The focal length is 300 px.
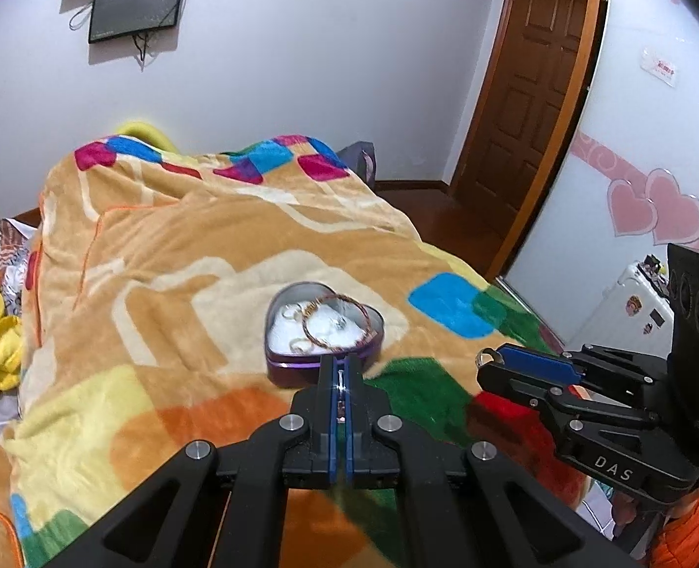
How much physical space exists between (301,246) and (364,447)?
300 mm

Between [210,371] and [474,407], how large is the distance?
0.719 ft

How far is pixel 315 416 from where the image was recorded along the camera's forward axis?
0.085m

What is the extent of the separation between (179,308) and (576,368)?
1.037 ft

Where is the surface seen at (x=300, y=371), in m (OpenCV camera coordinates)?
(-0.035, 0.063, 0.211)

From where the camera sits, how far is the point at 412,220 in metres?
1.765

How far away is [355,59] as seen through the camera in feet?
4.111

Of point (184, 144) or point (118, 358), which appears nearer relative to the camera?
point (118, 358)

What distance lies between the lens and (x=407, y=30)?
1.226 metres

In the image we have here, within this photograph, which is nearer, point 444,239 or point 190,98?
point 190,98

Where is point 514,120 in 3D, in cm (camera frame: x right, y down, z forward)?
(105.2, -103.7, 151.0)

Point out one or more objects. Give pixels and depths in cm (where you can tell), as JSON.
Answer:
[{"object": "purple heart-shaped tin", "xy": [324, 331], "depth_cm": 25.2}, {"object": "wooden door", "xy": [533, 83], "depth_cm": 128.3}, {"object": "white suitcase", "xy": [631, 309]}, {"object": "plush multicoloured blanket", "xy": [168, 275], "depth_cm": 27.8}]

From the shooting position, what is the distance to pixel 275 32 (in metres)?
0.984

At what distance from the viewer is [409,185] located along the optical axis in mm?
2068

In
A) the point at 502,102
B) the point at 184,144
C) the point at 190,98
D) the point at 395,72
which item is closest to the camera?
the point at 190,98

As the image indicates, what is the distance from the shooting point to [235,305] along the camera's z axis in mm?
277

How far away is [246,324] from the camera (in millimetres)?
264

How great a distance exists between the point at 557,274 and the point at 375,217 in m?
0.878
